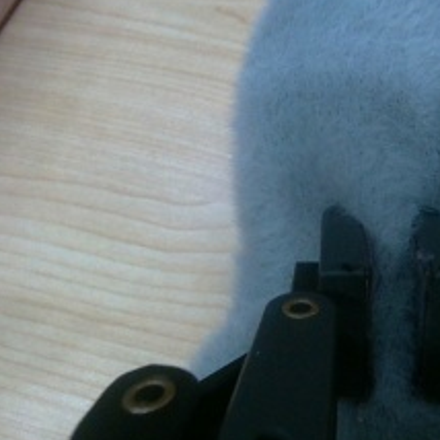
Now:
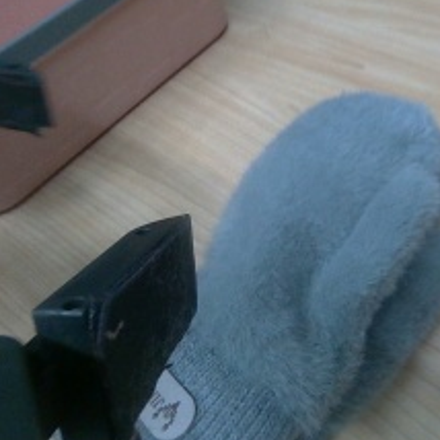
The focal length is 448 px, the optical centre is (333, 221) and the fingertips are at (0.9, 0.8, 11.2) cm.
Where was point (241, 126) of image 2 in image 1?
[155, 59]
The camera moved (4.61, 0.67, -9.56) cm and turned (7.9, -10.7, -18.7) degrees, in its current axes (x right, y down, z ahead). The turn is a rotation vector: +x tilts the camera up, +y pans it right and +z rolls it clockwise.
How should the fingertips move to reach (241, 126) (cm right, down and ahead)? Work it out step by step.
Match in image 1: (155, 59)
Lens distortion: small
With the camera's turn undone = (155, 59) rotated by (-7.9, 10.7, 18.7) degrees = (296, 100)
Disparity in x = 296 - 241 = 55 px
Pixels from centre = 296 - 333 = -37 px
Depth = (focal length * move right - pixels from centre * move ahead) / disparity = (448 * 4.61 - (-37) * (-9.56)) / 55 = (2065.28 - 353.72) / 55 = 1711.56 / 55 = 31.1 cm
Right of the camera = (x - centre x) * depth / focal length = (241 - 333) * 31.1 / 448 = -6.4 cm
Down from the camera = (y - centre y) * depth / focal length = (126 - 221) * 31.1 / 448 = -6.6 cm
From the fingertips = (right, down, depth) - fingertips = (-6.4, -6.6, 31.1) - (0.9, 0.8, 11.2) = (-7.3, -7.4, 19.9) cm
If I closed now, would that point be between the fingertips? no
